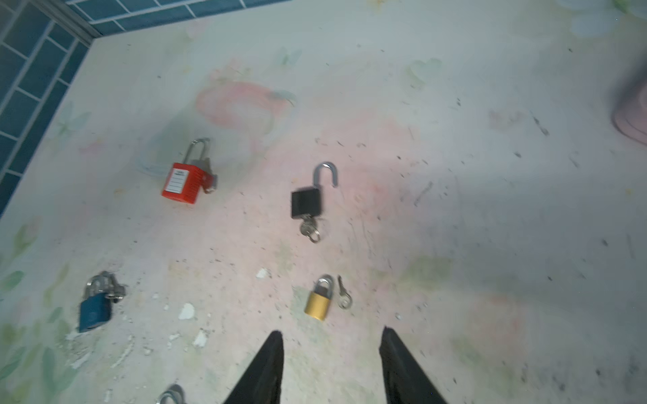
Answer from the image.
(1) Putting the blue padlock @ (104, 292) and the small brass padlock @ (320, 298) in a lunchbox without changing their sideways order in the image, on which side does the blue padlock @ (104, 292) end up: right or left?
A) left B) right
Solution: A
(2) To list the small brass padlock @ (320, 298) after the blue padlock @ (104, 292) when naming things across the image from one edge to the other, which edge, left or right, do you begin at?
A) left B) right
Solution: A
